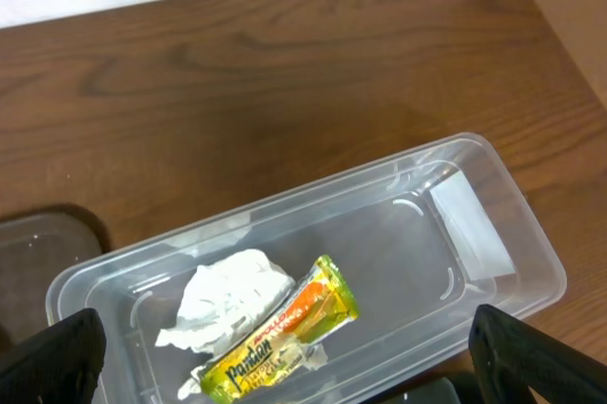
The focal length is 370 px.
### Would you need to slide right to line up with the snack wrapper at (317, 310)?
yes

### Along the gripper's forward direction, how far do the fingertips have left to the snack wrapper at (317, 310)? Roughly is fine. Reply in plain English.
Approx. 0.15 meters.

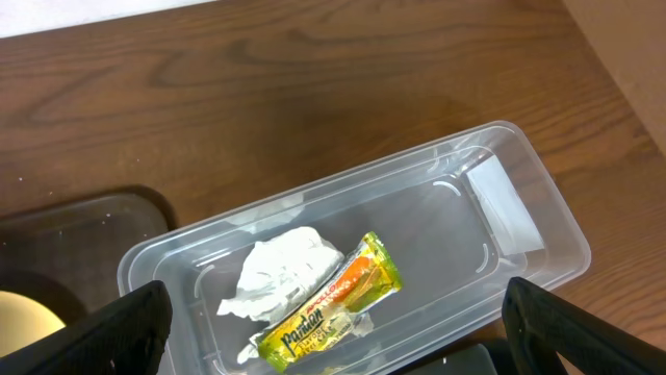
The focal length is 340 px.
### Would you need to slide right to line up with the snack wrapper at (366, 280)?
yes

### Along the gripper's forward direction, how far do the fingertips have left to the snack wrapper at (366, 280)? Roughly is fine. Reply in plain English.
Approx. 0.15 meters.

